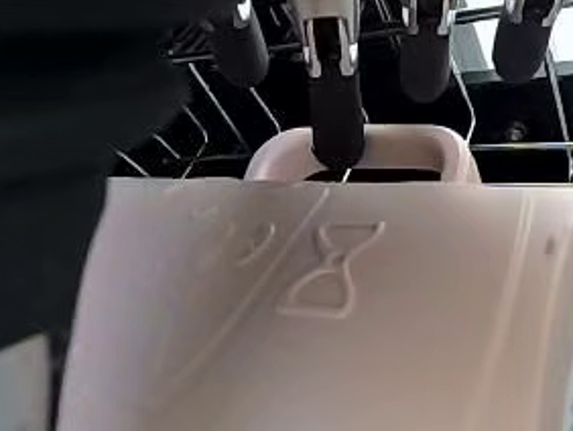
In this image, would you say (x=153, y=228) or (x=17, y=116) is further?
(x=153, y=228)

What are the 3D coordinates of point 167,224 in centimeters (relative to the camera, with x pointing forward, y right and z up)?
(11.1, -1.9, -0.1)

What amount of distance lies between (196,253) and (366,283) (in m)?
0.029

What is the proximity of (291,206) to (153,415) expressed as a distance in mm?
39

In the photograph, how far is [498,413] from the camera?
0.083m

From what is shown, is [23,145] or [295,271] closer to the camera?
[23,145]

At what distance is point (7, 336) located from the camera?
0.227 ft

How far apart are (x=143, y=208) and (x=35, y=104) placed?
2.19 inches

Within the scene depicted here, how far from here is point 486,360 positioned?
8.6 centimetres

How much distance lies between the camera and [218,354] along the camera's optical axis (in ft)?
0.342

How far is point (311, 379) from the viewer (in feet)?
0.311

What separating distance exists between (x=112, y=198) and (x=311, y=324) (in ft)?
0.147

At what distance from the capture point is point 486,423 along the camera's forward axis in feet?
0.272

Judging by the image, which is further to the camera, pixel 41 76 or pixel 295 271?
pixel 295 271

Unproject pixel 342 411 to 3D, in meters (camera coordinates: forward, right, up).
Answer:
(0.091, 0.008, -0.028)

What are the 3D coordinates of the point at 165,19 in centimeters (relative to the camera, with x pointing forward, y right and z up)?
(6.7, -1.2, 2.0)

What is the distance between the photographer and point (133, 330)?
114mm

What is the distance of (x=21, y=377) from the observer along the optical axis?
0.236ft

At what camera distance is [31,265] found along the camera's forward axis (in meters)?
0.068
